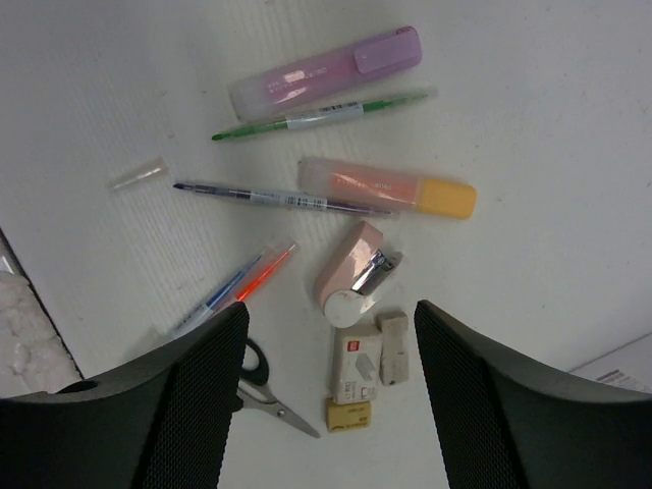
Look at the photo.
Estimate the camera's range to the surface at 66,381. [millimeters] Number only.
248
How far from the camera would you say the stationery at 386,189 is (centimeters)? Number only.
25.6
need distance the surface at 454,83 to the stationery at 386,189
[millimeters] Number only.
86
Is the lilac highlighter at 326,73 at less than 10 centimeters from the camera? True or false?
False
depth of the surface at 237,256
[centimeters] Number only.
25.8
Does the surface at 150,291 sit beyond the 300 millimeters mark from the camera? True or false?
False
